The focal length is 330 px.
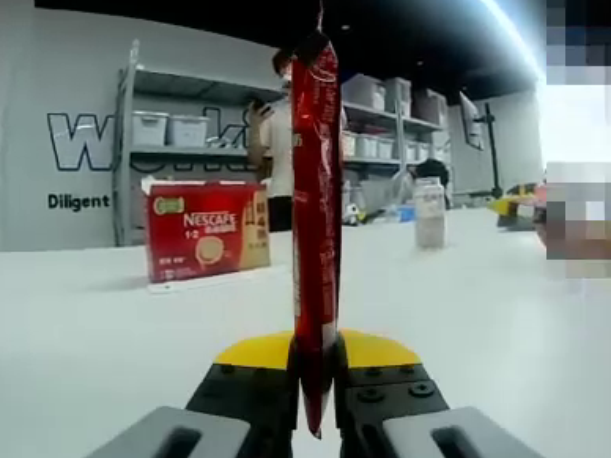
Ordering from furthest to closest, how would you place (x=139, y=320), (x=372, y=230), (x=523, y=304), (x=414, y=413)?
1. (x=372, y=230)
2. (x=139, y=320)
3. (x=523, y=304)
4. (x=414, y=413)

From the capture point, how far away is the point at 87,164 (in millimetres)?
2189

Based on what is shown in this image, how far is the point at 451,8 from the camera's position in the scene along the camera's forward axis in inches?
104.49

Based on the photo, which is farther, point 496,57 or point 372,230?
point 496,57

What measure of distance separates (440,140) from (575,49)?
2.64 metres

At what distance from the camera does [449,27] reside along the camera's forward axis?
303.2cm

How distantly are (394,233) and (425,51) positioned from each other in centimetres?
364.0

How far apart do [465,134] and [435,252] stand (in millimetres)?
1647

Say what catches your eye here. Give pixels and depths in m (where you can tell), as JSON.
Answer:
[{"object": "red coffee pouch", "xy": [315, 224], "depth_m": 0.092}, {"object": "white table", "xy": [24, 342]}]

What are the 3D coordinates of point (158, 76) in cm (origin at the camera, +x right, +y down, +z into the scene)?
(-108.5, -105.5, 203.5)

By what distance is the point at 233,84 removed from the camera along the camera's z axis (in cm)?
240.6

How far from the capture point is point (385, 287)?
48.4 cm

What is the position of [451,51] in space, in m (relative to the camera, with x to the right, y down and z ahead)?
(1.927, -2.304, 3.608)

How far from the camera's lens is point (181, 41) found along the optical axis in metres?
2.58

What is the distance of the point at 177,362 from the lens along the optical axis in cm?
26.5

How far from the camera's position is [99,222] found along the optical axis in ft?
7.54

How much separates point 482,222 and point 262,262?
0.87m
